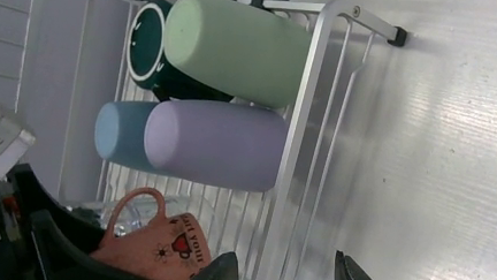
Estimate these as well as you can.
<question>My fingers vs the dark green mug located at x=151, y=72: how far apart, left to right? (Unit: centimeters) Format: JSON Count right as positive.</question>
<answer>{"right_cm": -12.8}</answer>
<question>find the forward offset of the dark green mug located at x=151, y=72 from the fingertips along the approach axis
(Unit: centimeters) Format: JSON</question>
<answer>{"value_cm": 26.3}</answer>
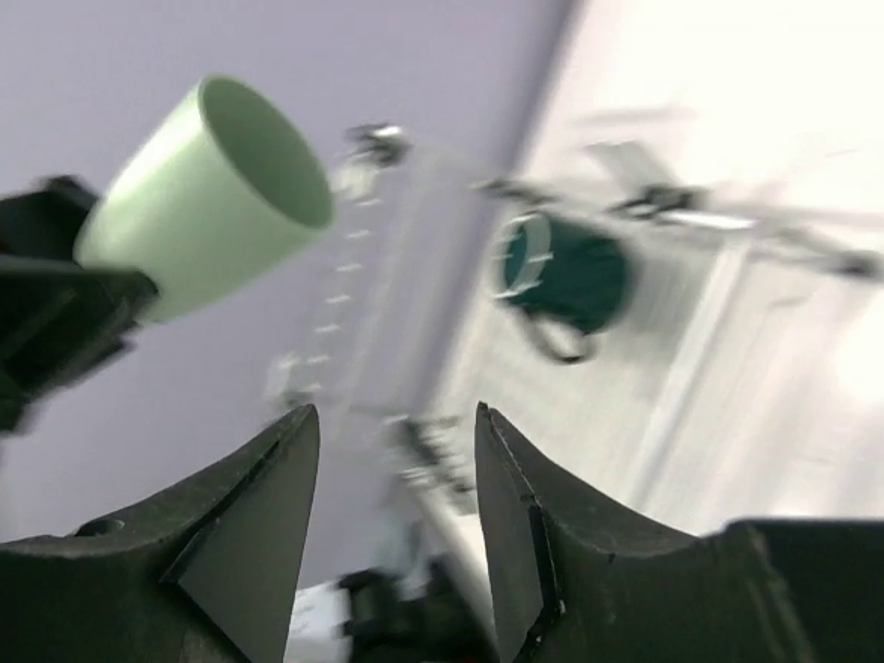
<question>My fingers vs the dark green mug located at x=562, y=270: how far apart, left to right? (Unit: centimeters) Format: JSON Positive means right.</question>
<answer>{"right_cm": 11.5}</answer>
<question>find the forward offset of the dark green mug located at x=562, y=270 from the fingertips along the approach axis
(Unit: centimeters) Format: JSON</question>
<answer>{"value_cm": 25.1}</answer>
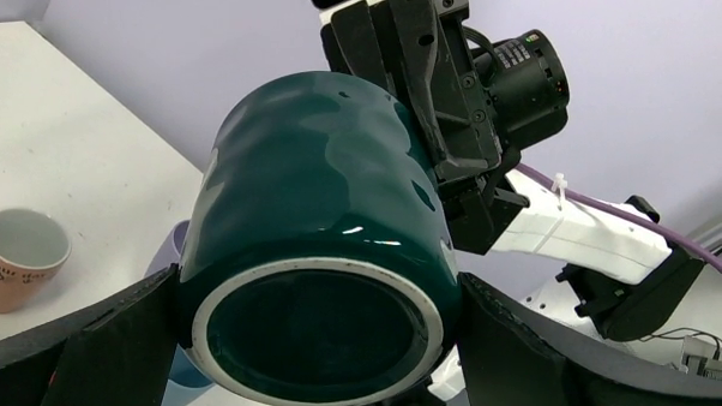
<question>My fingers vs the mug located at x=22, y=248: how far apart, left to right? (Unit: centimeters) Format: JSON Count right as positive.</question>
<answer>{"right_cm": -29.4}</answer>
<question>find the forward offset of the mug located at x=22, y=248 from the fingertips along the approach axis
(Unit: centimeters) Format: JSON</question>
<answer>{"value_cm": 17.7}</answer>
